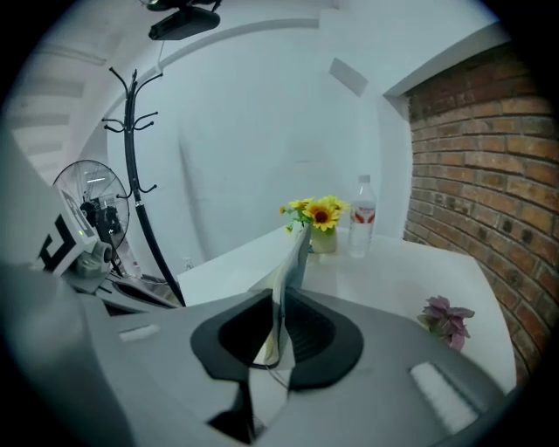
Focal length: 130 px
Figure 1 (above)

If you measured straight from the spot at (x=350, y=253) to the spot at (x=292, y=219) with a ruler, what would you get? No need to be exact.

Roughly 212 mm.

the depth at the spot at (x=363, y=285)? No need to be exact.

Roughly 244 mm.

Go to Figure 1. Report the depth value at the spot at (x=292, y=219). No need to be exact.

Roughly 432 mm.

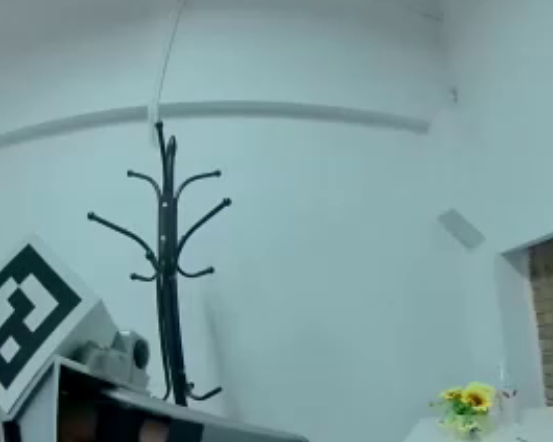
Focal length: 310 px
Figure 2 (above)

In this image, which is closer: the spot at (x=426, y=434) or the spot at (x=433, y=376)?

The spot at (x=426, y=434).

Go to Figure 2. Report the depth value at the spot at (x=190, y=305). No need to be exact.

Roughly 1265 mm.

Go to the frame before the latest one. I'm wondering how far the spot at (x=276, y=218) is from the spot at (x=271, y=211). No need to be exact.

Roughly 50 mm.

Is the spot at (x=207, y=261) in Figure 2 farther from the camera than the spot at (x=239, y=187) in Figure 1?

Yes.

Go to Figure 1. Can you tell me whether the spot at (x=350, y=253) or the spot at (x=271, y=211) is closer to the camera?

The spot at (x=350, y=253).

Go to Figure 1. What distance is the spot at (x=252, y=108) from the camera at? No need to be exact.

Roughly 629 mm.

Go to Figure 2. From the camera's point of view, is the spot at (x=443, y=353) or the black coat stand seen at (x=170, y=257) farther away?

The spot at (x=443, y=353).

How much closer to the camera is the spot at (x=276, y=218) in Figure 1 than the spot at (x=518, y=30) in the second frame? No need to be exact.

294 mm.

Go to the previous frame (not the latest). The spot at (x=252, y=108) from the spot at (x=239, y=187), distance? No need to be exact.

Roughly 491 mm.

